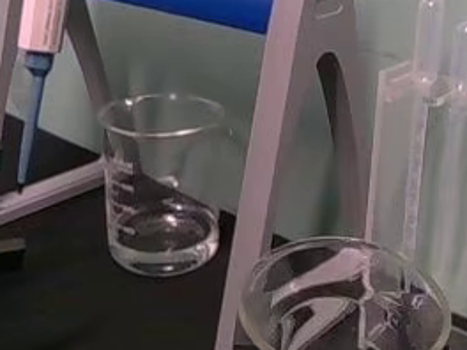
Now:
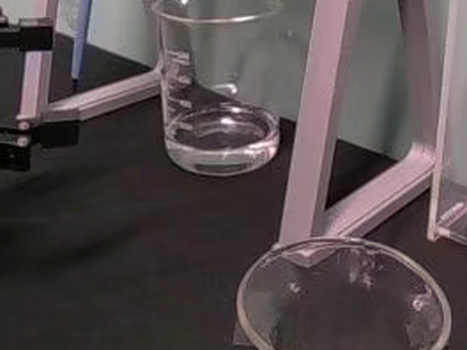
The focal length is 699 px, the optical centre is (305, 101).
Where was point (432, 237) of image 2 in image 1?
[362, 347]
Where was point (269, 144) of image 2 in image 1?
[209, 241]
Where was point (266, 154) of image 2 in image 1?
[206, 253]
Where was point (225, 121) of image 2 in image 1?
[168, 218]
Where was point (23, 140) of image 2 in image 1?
out of view
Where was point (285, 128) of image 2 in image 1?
[225, 223]
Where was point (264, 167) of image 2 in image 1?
[204, 266]
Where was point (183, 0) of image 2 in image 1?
[128, 104]
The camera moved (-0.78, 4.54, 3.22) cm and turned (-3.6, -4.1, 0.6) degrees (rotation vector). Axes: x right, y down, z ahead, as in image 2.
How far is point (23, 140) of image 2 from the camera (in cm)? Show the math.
In image 1: out of view, so can't triangulate
Estimated depth ~ 31.5 cm
